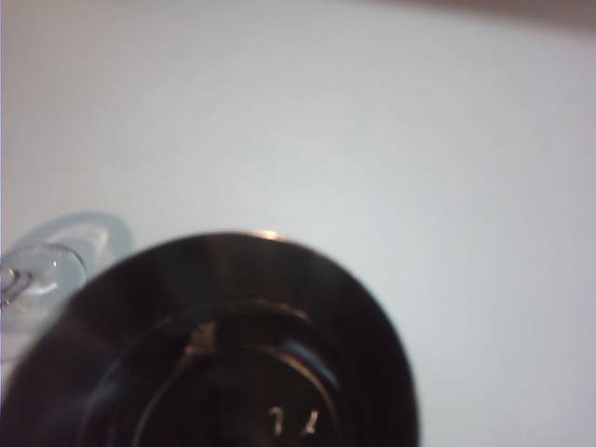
The camera is separated from point [281, 165] by 292mm.
The distance between the lens and point [266, 69] is 376mm.
The depth of point [150, 13] is 476mm.
The photo places point [95, 40] at a depth of 443mm.
The direct distance between point [333, 70] and point [95, 40] works out to 262mm.
